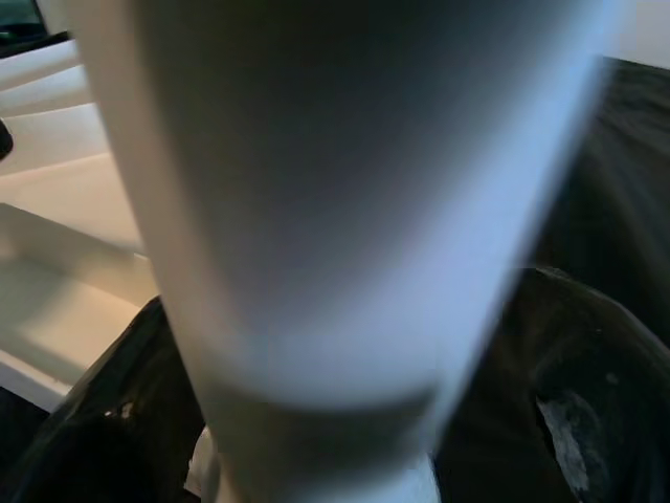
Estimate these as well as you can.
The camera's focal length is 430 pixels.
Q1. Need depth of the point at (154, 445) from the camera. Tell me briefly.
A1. The camera is separated from the point at (154, 445) by 6.3 cm.

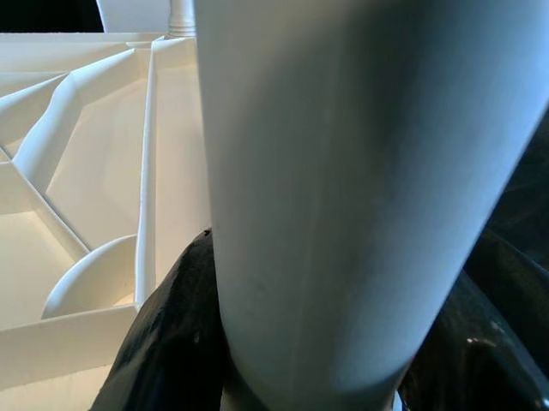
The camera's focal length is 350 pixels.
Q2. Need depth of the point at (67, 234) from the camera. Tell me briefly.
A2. The camera is separated from the point at (67, 234) by 15.7 cm.

